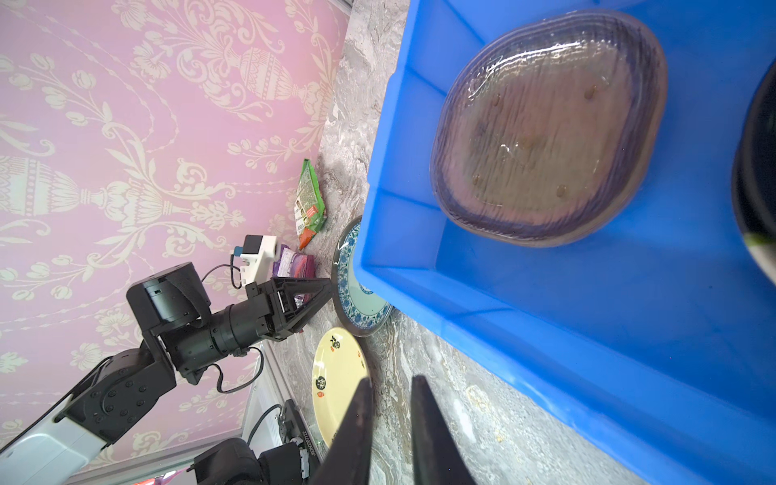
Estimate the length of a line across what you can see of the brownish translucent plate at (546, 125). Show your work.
Physical size: about 14.4 cm
Edges: (447, 97), (651, 150)
Size in the image = sqrt((651 - 447)^2 + (150 - 97)^2) = 211 px
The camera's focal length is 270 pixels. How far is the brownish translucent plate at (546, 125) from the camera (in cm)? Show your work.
Depth = focal length * physical size / size in the image = 270 * 14.4 / 211 = 18.4 cm
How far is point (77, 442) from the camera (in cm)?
26.6
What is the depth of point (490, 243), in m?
0.244
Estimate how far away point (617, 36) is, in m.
0.162
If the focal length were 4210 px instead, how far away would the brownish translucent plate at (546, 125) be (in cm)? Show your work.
Depth = focal length * physical size / size in the image = 4210 * 14.4 / 211 = 287.3 cm
